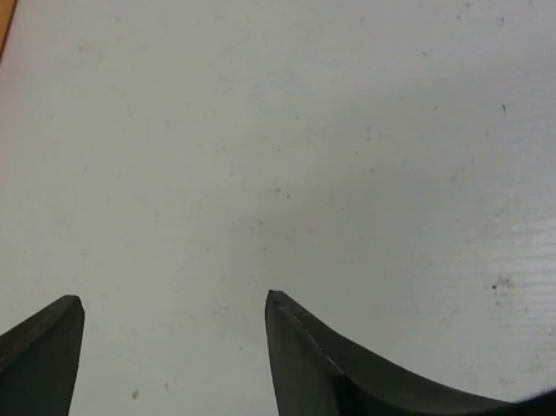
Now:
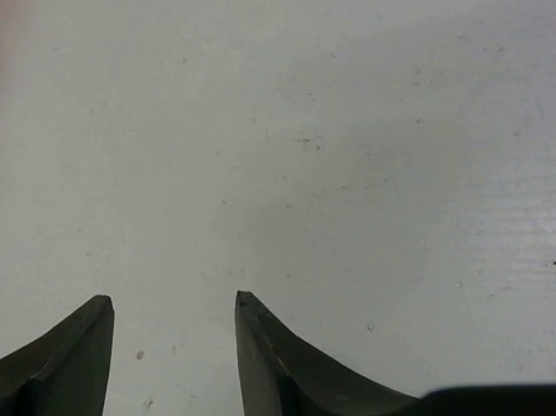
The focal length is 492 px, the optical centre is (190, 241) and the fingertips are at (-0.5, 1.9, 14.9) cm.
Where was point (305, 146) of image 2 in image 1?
[277, 195]
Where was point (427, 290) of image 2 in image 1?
[390, 317]
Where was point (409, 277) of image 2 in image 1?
[373, 307]
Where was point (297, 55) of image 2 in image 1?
[266, 116]
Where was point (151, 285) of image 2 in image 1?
[143, 327]
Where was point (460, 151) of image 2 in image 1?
[409, 194]
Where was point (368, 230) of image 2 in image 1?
[335, 267]
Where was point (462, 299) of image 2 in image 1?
[420, 323]
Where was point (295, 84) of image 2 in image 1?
[266, 142]
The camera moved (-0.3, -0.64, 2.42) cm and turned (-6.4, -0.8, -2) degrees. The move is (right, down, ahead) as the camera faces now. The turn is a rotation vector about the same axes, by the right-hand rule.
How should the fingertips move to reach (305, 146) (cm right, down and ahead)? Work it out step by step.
In image 1: (277, 195)
Lens distortion: small
Corrected for the turn = (277, 195) rotated by (6.4, 0.8, 2) degrees = (288, 142)
Parallax in x = 288 - 305 = -17 px
Pixels from centre = 288 - 190 = 98 px
Depth = (focal length × move right - pixels from centre × move ahead) / parallax = (492 × (-0.3) - 98 × 2.42) / (-17) = (-147.6 - 237.16) / (-17) = -384.76 / (-17) = 22.6 cm
Right of the camera = (x - centre x) × depth / focal length = (305 - 190) × 22.6 / 492 = 5.3 cm
Down from the camera = (y - centre y) × depth / focal length = (146 - 241) × 22.6 / 492 = -4.4 cm
Offset = (right, down, depth) - fingertips = (5.3, -4.4, 22.6) - (-0.5, 1.9, 14.9) = (5.8, -6.3, 7.7) cm
Between the fingers? no
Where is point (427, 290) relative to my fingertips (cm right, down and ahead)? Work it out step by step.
In image 1: (390, 317)
Lens distortion: small
Corrected for the turn = (390, 317) rotated by (6.4, 0.8, 2) degrees = (394, 269)
Parallax in x = 394 - 427 = -33 px
Pixels from centre = 394 - 190 = 204 px
Depth = (focal length × move right - pixels from centre × move ahead) / parallax = (492 × (-0.3) - 204 × 2.42) / (-33) = (-147.6 - 493.68) / (-33) = -641.28 / (-33) = 19.4 cm
Right of the camera = (x - centre x) × depth / focal length = (427 - 190) × 19.4 / 492 = 9.3 cm
Down from the camera = (y - centre y) × depth / focal length = (290 - 241) × 19.4 / 492 = 1.9 cm
Offset = (right, down, depth) - fingertips = (9.3, 1.9, 19.4) - (-0.5, 1.9, 14.9) = (9.8, 0.0, 4.5) cm
Between the fingers? no
